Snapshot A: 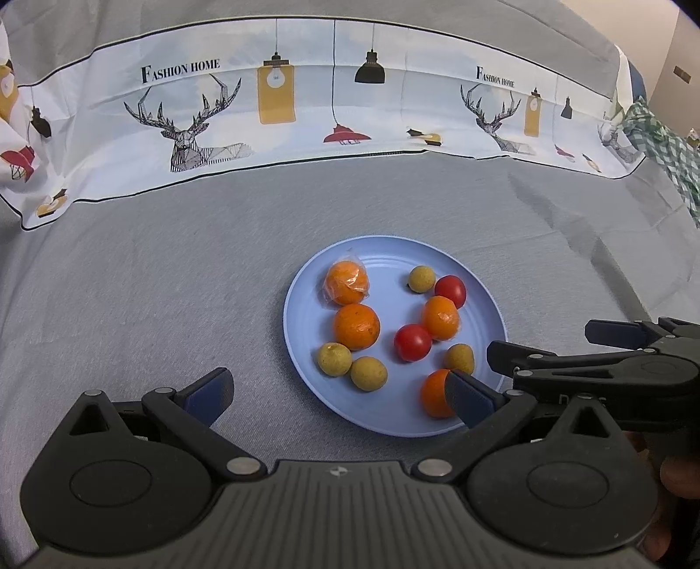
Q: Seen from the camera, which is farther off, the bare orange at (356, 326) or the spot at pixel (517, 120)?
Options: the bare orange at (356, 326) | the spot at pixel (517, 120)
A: the spot at pixel (517, 120)
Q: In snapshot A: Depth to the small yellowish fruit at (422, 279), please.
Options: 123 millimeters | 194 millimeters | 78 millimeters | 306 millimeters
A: 306 millimeters
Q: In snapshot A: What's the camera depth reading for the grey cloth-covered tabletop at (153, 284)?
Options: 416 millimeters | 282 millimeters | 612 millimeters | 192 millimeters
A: 282 millimeters
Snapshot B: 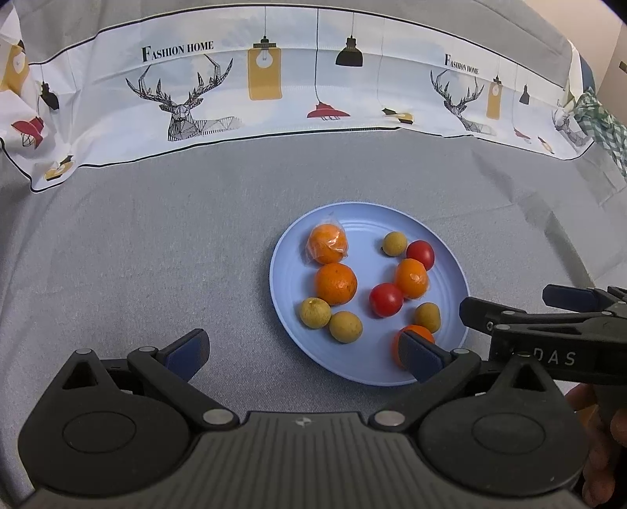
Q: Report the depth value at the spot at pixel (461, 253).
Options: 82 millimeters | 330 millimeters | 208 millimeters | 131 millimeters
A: 330 millimeters
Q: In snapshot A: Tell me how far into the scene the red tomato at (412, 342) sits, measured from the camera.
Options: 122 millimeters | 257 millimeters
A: 257 millimeters
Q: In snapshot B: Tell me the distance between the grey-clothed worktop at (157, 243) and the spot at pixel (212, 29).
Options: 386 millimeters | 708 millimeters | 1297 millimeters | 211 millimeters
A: 386 millimeters
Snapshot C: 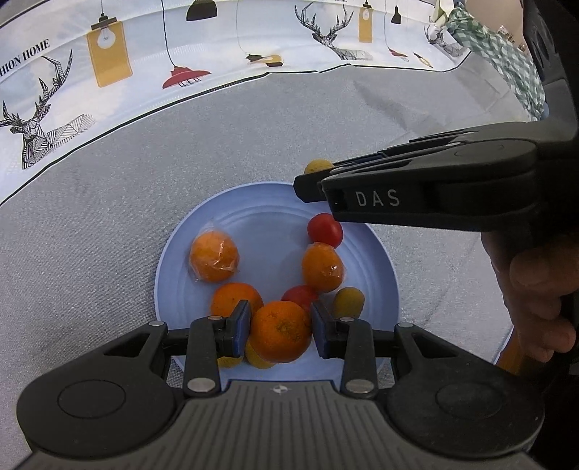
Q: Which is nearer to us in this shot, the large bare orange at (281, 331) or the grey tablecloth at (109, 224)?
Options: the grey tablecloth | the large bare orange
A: the large bare orange
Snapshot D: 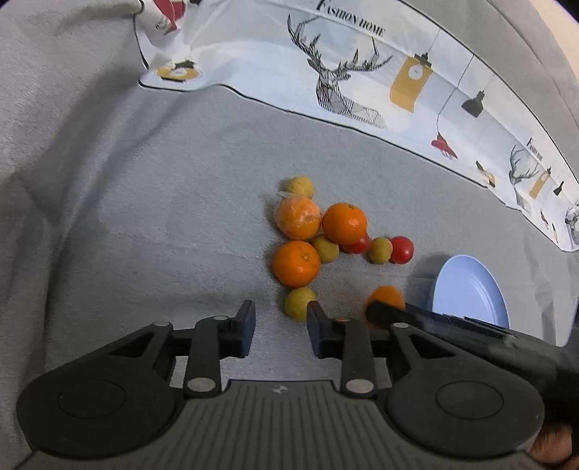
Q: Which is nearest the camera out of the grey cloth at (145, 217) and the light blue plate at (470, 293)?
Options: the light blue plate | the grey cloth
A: the grey cloth
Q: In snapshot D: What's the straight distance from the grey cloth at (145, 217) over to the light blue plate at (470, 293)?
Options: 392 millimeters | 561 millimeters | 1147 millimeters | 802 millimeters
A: 392 millimeters
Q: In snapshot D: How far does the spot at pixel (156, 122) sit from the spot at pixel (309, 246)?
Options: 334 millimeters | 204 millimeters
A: 204 millimeters
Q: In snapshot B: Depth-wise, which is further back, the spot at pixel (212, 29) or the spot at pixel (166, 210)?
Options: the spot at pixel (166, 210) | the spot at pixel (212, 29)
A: the spot at pixel (212, 29)
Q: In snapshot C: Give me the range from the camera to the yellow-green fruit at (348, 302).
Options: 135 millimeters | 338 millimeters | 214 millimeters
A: 214 millimeters
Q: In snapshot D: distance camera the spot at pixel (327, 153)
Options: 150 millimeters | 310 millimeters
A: 310 millimeters
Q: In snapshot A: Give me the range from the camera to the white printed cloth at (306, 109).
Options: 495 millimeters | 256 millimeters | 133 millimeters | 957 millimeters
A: 495 millimeters
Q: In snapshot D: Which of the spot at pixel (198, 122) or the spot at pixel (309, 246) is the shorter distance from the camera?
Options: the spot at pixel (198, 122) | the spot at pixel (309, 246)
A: the spot at pixel (309, 246)
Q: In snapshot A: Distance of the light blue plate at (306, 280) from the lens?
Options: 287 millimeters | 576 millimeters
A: 287 millimeters
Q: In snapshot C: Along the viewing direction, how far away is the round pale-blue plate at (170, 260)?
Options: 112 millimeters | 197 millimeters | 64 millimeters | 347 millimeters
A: 197 millimeters
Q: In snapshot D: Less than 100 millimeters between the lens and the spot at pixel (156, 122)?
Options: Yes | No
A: No
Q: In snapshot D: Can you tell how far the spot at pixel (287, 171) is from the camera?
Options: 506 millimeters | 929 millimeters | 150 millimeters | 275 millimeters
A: 275 millimeters
